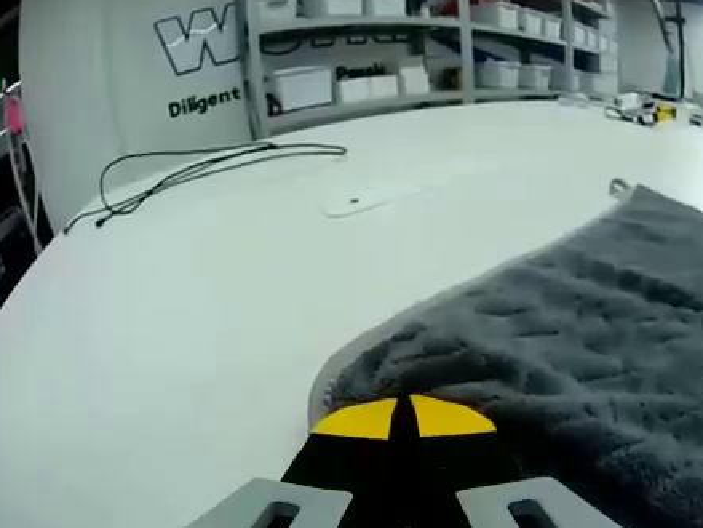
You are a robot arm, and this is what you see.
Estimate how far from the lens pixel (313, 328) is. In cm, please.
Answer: 17.9cm
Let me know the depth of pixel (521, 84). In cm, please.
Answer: 271.9cm
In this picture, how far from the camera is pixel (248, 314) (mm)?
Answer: 197mm
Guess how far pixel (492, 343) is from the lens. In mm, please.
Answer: 119mm
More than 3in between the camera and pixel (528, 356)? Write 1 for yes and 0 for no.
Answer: 1
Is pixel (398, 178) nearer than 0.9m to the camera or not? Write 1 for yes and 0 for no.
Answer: 1
